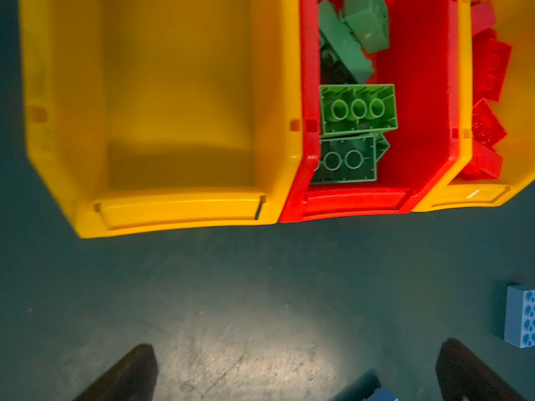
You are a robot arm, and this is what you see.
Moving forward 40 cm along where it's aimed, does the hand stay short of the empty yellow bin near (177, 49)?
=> No.
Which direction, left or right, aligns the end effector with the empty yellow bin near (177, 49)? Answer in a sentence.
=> Relative to the end effector, the empty yellow bin near (177, 49) falls on the left.
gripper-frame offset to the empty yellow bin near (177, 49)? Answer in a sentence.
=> The TCP reaches the empty yellow bin near (177, 49) after a tool-frame translation of 8.4 cm to the left, 7.7 cm up and 16.2 cm forward.
